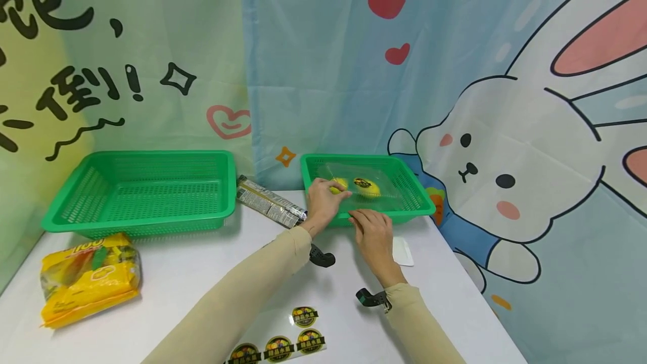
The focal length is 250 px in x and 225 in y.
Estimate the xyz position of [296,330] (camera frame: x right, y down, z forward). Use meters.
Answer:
(-0.036, 0.316, 0.479)

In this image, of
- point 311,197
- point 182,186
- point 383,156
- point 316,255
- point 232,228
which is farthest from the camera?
point 383,156

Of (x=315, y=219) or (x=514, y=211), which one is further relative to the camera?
(x=514, y=211)

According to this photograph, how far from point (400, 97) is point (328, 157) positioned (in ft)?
0.882

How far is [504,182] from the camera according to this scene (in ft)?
1.953

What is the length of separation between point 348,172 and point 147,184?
579 millimetres

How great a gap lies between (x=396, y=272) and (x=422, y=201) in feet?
0.931

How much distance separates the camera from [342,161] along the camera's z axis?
0.782 m

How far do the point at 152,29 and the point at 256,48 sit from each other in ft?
0.601

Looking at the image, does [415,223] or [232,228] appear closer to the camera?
[232,228]

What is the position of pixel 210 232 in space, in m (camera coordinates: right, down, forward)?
(-0.253, 0.136, 0.608)

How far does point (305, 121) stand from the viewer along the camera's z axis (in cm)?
65.9

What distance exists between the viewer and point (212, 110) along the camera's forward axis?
0.613 m

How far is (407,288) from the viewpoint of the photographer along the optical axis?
47.3 centimetres

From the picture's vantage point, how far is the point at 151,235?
0.588m

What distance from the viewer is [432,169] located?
2.375ft

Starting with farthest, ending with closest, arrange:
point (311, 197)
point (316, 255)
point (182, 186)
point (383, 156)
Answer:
point (383, 156) > point (182, 186) > point (311, 197) > point (316, 255)

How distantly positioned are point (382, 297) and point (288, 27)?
60.0 cm

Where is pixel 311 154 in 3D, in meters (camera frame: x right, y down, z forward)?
(-0.010, -0.093, 0.760)

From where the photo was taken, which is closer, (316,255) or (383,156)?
(316,255)

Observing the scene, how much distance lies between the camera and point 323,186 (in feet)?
1.819

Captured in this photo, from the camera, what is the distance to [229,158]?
686mm

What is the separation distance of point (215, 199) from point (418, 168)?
60.5 centimetres
